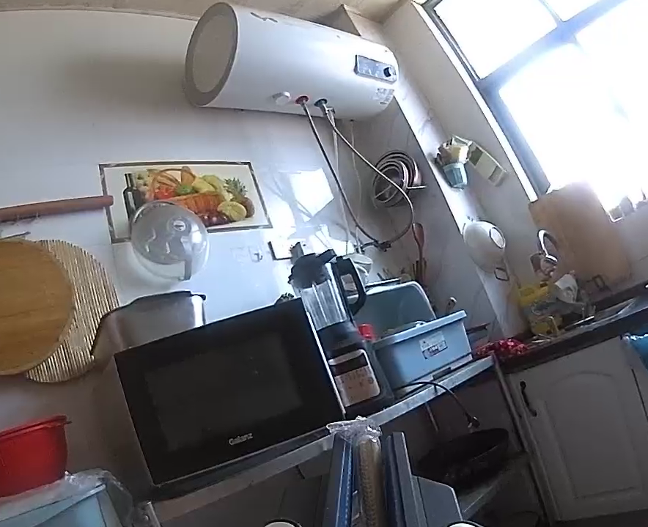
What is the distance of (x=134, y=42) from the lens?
162.5 cm

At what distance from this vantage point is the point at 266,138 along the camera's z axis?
1799 millimetres

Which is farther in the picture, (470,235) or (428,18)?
(428,18)

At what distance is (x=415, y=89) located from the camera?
2.174 m

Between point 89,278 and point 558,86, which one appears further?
point 558,86

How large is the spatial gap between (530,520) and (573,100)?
1762 mm

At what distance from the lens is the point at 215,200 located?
4.984 feet

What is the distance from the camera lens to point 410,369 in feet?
4.063

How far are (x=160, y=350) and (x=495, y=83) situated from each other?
2.009 meters

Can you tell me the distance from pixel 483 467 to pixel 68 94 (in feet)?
6.104

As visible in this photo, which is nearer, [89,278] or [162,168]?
[89,278]

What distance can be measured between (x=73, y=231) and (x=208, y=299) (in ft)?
1.533

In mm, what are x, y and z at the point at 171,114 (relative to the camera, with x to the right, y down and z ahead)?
(-575, -574, 1575)

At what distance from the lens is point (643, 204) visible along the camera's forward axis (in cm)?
147.2

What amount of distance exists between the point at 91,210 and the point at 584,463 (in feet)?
5.701

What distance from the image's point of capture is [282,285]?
1.520 metres

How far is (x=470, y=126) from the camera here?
80.15 inches

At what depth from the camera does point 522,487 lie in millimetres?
1296

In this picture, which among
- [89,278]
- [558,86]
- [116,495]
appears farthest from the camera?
[558,86]

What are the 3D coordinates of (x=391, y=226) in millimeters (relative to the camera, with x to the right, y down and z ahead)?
(288, -160, 1919)

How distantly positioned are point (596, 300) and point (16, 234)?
2026mm

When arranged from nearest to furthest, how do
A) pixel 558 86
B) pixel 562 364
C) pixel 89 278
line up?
pixel 89 278
pixel 562 364
pixel 558 86

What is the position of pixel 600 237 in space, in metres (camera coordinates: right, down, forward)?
(1.110, -0.146, 1.582)
